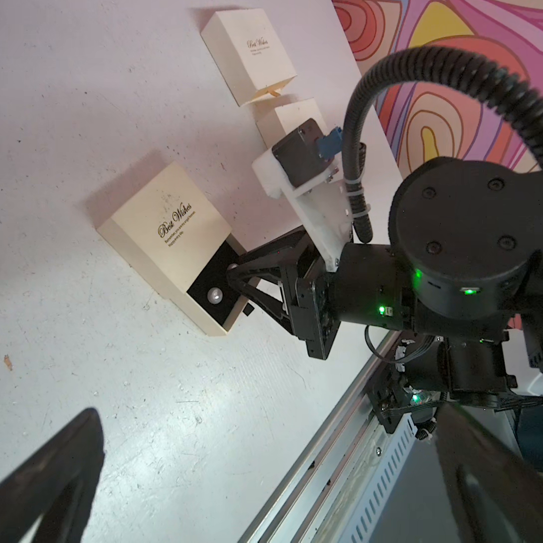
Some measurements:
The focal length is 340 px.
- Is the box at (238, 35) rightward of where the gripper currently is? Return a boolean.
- False
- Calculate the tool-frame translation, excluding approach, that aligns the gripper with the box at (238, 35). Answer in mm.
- 30 mm to the left, 109 mm up
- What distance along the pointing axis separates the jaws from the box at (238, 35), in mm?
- Roughly 380 mm
